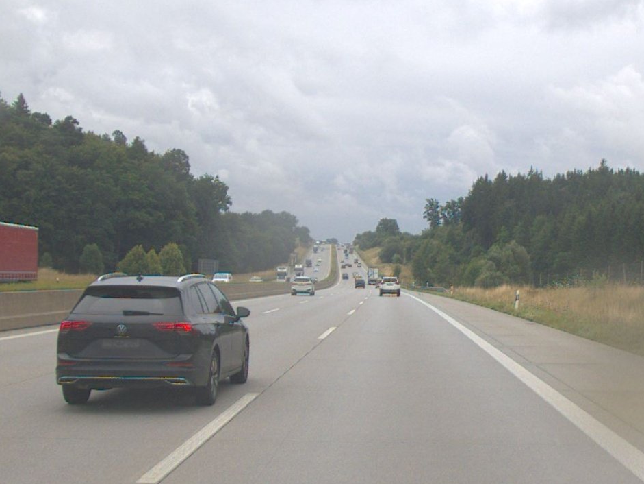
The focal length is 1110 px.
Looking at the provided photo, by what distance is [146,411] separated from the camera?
1245 cm

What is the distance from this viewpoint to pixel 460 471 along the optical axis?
8673 millimetres

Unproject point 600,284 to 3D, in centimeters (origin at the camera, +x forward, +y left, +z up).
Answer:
(5629, -1445, -207)

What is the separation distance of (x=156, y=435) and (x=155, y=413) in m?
0.25

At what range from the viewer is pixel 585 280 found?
57.1 meters

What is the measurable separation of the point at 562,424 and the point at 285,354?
10535 mm

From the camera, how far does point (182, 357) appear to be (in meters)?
10.8

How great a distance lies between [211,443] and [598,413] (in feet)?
15.3

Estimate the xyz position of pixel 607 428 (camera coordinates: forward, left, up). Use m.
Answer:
(11.14, -2.93, -1.83)

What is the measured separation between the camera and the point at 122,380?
1007 cm

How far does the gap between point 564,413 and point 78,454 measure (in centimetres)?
551

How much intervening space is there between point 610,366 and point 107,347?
11261mm

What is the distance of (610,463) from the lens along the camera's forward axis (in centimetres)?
901

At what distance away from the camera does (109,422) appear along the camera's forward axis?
10974 mm

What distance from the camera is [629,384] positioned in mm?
15814

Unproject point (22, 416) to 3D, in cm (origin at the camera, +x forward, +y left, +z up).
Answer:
(1098, 288, -161)

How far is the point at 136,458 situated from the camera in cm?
934

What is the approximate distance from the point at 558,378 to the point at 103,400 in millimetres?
8724
